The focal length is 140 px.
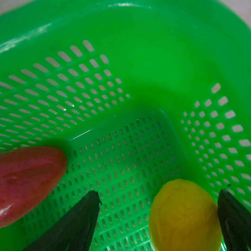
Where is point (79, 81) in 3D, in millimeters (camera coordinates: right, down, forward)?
(-31, -30, 109)

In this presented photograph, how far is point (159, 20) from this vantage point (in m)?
0.065

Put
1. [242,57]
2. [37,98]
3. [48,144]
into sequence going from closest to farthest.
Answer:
[242,57]
[37,98]
[48,144]

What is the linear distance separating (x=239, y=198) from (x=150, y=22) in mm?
115

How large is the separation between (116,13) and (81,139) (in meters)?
0.121

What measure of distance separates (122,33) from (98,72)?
0.034 metres

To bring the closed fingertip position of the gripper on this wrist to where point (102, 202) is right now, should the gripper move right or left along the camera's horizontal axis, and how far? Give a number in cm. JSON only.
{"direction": "left", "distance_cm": 4.1}

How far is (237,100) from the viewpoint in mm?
55

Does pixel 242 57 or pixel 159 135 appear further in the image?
pixel 159 135

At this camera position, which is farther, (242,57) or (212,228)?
(212,228)

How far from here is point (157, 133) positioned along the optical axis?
0.475 ft

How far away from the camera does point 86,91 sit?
0.396ft

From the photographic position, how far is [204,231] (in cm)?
8.0

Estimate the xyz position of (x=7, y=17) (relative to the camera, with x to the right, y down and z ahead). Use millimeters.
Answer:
(-54, -47, 78)

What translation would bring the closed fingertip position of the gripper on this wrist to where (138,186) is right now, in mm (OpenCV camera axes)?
(-6, 10, 50)

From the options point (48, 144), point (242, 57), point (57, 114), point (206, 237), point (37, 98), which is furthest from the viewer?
point (48, 144)

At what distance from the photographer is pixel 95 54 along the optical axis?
92 millimetres

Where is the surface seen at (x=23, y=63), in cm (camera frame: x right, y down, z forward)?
(-5.3, -3.1, 8.8)

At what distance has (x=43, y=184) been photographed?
14.3cm

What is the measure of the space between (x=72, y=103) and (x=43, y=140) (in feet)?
0.186

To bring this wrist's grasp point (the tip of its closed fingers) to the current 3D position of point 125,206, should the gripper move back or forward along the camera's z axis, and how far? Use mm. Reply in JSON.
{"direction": "forward", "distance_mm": 52}

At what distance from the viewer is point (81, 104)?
0.133 meters

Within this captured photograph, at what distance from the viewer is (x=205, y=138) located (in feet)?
0.313

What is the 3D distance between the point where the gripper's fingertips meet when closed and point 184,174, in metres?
0.056

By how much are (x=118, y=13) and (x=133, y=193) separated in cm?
13.9
